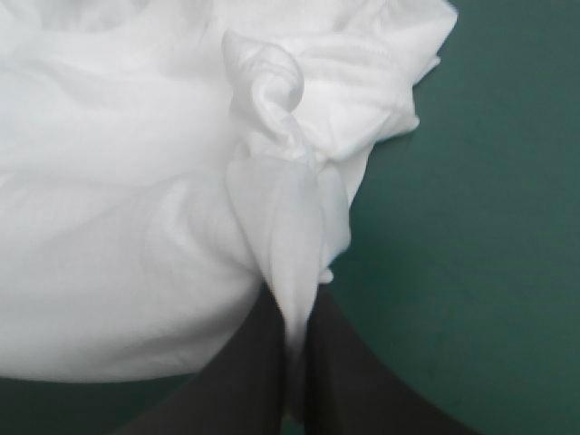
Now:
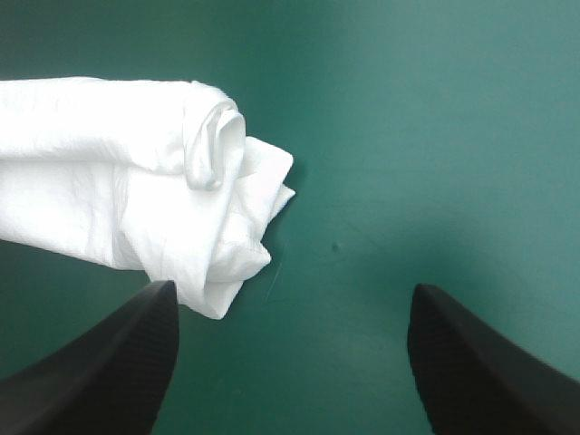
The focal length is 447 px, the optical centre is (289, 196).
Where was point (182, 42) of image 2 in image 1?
out of view
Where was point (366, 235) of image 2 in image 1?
[518, 113]
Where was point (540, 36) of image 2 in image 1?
out of view
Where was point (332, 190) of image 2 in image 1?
[483, 65]
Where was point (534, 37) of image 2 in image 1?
out of view
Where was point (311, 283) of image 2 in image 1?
[452, 161]
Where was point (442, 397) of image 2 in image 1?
on the gripper
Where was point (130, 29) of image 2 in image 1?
out of view
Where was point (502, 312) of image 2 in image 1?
out of view
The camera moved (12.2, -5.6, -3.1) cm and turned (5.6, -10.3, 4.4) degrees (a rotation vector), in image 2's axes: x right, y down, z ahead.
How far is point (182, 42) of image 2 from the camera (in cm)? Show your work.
Same point in image 1: out of view, so can't triangulate
Depth by eye ≈ 30.8 cm
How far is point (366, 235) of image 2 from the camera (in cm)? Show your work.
Same point in image 1: (518, 113)
Lens distortion: small
With the camera's turn undone = (518, 113) rotated by (-5.6, 10.3, -4.4) degrees = (620, 128)
Shift in x = 620 - 366 = 254 px
Pixels from centre = 620 - 289 = 331 px
Depth = (focal length * move right - pixels from centre * move ahead) / shift = (447 * 12.2 - 331 * (-3.1)) / 254 = (5453.4 - (-1026.1)) / 254 = 6479.5 / 254 = 25.5 cm
